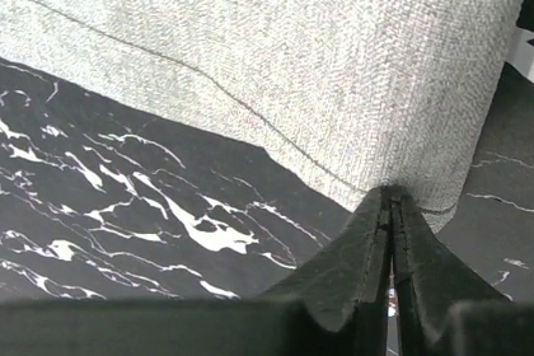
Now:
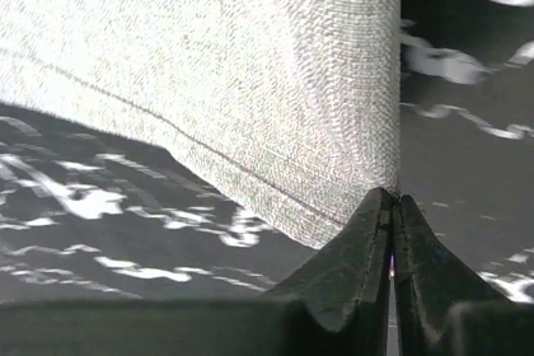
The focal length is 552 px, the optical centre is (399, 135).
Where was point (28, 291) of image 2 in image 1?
[103, 286]
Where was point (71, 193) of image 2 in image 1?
[197, 224]
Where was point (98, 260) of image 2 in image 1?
[200, 283]
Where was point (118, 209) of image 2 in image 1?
[244, 249]
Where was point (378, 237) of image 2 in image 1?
on the gripper
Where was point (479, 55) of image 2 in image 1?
out of view
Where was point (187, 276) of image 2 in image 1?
hidden
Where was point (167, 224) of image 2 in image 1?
hidden
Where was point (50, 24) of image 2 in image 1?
[257, 79]
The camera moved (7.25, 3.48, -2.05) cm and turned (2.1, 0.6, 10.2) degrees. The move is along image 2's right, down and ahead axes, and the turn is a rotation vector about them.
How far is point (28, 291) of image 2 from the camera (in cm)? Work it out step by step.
Same point in image 1: (103, 286)
Lens distortion: too large to triangulate
Estimated depth ~ 34.3 cm
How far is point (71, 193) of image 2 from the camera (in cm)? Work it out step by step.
Same point in image 1: (197, 224)
Lens distortion: small
Without the rotation = (197, 224) rotated by (-2.1, -0.6, -10.2) degrees = (210, 281)
Disparity in x = 210 - 71 = 139 px
Pixels from centre = 210 - 399 = -189 px
Depth = (focal length * move right - pixels from centre * move ahead) / disparity = (552 * 7.25 - (-189) * (-2.05)) / 139 = (4002 - 387.45) / 139 = 3614.55 / 139 = 26.0 cm
